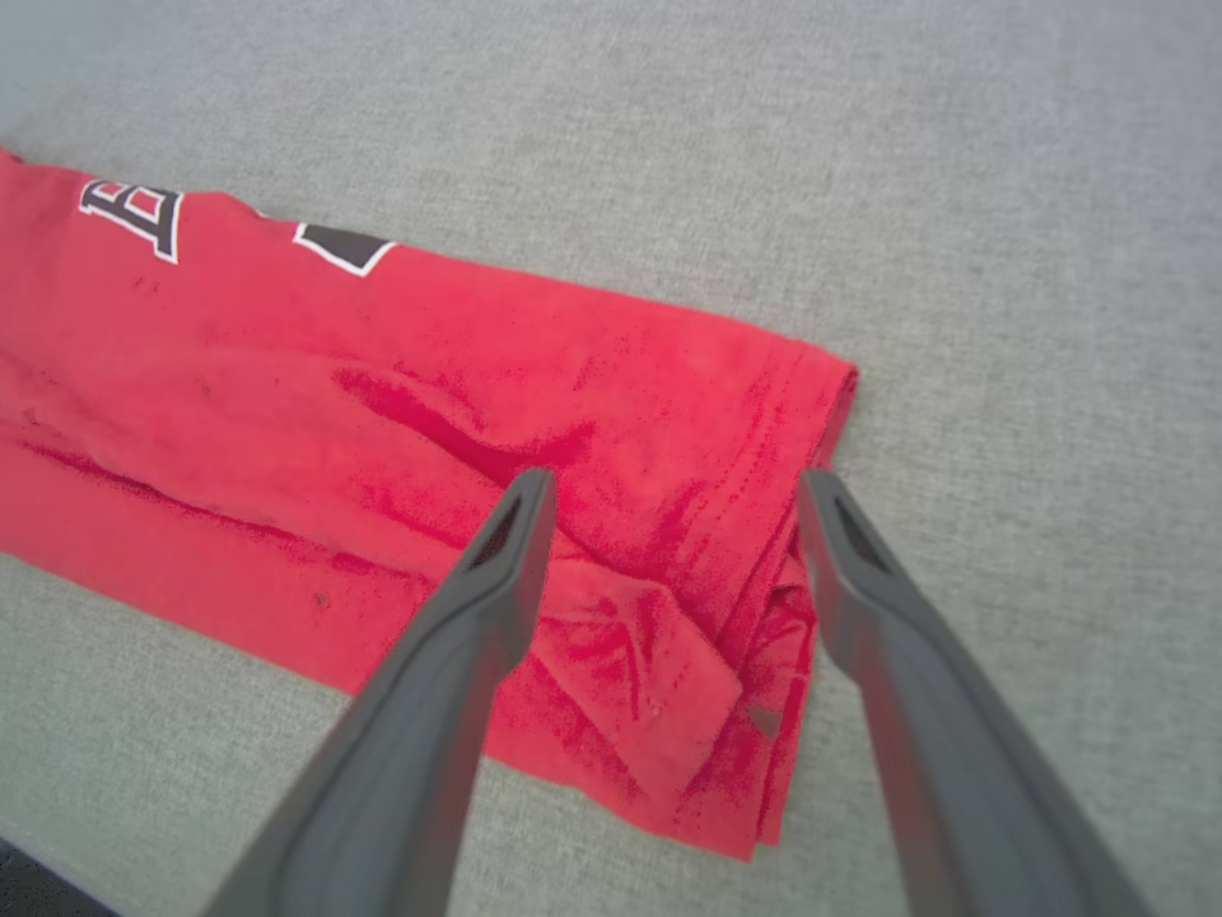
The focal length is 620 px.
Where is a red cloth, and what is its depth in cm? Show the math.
Pixel: (250, 396)
Endpoints: (269, 658), (383, 245)
Span in the image = √((383 − 269)² + (658 − 245)²) = 428 px
Physical span ≈ 12.4 cm
Distance = focal length × physical span / span in the image = 620 × 12.4 / 428 = 18.0 cm
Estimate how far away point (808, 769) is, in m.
0.141
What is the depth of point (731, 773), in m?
0.134
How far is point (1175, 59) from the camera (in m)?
0.194
